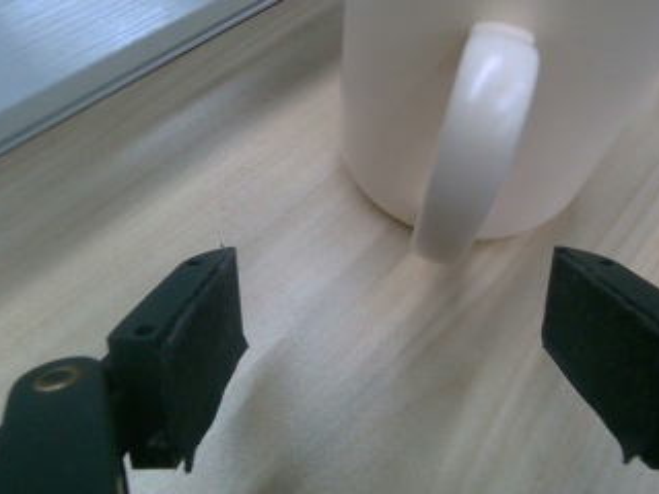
Operator: The surface at x=163, y=112 vs the mug at x=530, y=93: is the first one nearer the camera?
Robot: no
Operator: How much distance separates the camera from the surface at x=33, y=85? In inches, please. Round it.
Robot: roughly 6 inches
Operator: Report the depth value at the surface at x=655, y=46. In inches, please. Round it.
Robot: roughly 4 inches
Operator: How far is the surface at x=596, y=198 from where the picture was taken? In inches, please. Round it.
Robot: roughly 6 inches
Operator: Depth difference? the surface at x=326, y=202 vs. the surface at x=134, y=324. In inches, please. Round it.
Robot: roughly 3 inches
Operator: What's the depth of the surface at x=44, y=178 in this frame? In inches, please. Round it.
Robot: roughly 6 inches
Operator: Estimate the real-world distance between the surface at x=44, y=178 and the surface at x=134, y=324. In inches, please. Round it.
Robot: roughly 5 inches
Operator: How far do you reckon the surface at x=163, y=112 is from the mug at x=530, y=93? In inches, please. Round it.
Robot: roughly 6 inches
